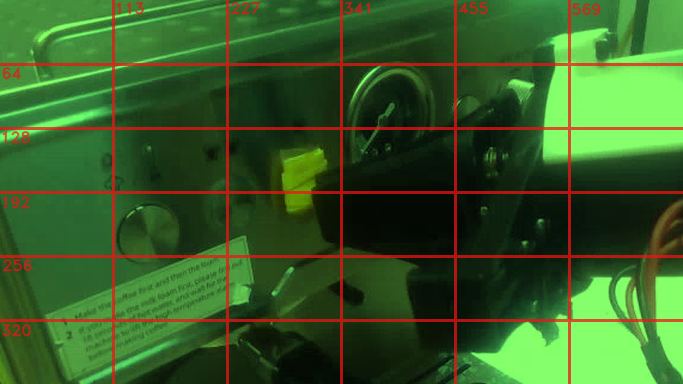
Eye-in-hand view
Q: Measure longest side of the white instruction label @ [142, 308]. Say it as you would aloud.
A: Seven centimetres
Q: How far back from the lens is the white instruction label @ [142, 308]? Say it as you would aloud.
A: Twenty-three centimetres
